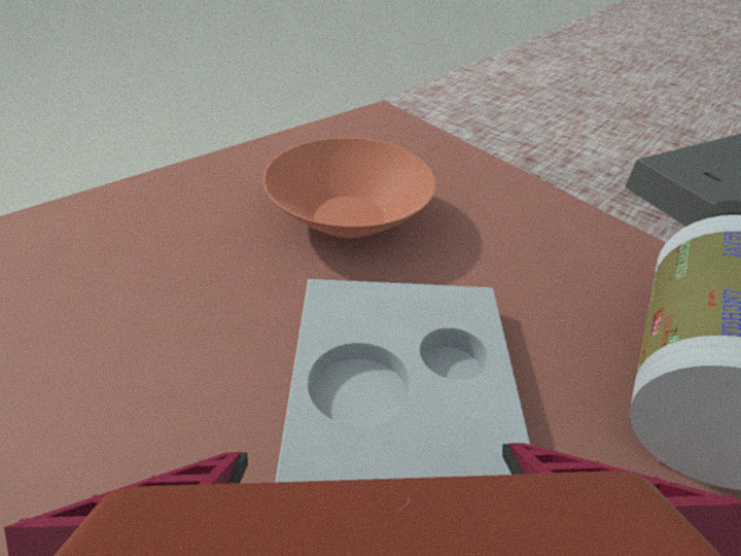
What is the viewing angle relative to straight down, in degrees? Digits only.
49

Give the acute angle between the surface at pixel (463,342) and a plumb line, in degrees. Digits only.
0

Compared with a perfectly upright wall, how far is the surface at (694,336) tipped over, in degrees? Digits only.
46

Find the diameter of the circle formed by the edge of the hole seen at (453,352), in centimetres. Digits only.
2.9

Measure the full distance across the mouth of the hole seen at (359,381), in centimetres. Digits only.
4.1

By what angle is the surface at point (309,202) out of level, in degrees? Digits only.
40

